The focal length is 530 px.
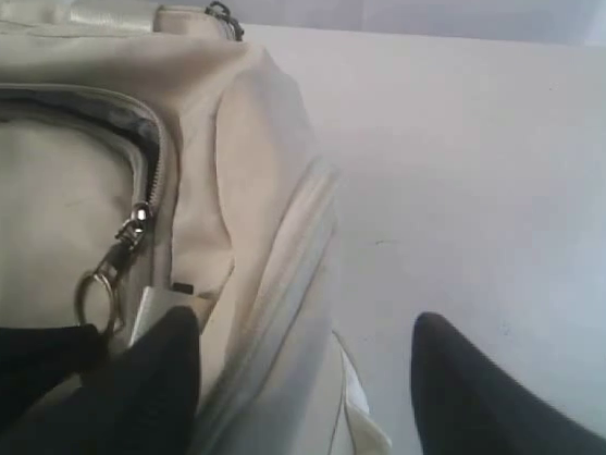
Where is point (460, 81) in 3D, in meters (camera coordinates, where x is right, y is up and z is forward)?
(0.141, 0.131, 0.475)

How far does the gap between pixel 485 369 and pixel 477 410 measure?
0.012 meters

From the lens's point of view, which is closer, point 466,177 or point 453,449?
point 453,449

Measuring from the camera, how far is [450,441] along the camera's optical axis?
0.311 ft

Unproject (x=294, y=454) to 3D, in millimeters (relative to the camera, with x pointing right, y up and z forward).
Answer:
(-4, -114, 277)

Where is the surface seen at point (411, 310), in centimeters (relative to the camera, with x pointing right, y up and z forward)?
(6.7, -5.1, 33.2)

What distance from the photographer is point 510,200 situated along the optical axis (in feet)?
1.287

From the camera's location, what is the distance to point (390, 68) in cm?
48.0

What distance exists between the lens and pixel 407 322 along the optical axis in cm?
32.7

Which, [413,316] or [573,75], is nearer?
[413,316]

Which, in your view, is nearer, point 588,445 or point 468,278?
point 588,445

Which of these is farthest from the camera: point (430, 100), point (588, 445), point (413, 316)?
point (430, 100)

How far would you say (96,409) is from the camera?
7.8 centimetres

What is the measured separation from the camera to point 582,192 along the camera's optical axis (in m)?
0.402

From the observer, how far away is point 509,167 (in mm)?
413

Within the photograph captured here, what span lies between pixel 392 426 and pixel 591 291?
16.4 cm

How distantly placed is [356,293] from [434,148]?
0.492 feet

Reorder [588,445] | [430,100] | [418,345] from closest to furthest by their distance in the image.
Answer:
[588,445]
[418,345]
[430,100]

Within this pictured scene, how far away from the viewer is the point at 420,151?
0.418 metres

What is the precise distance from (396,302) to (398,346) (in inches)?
1.17

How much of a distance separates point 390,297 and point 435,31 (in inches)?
14.58

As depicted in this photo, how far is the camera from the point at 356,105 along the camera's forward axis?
44.7 cm

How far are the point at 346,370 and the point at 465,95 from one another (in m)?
0.277
